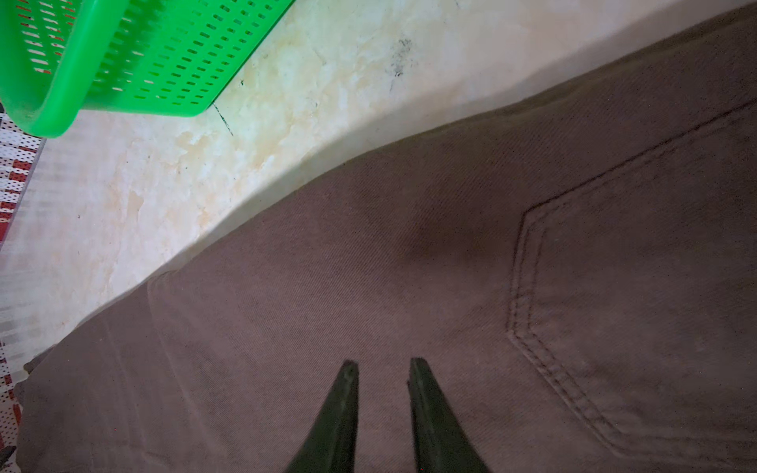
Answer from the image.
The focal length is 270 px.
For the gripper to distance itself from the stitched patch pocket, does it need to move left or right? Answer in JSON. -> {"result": "left"}
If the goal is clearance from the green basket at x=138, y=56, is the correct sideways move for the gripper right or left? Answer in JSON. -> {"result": "right"}
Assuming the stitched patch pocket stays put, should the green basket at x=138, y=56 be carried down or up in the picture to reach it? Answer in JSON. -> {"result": "down"}
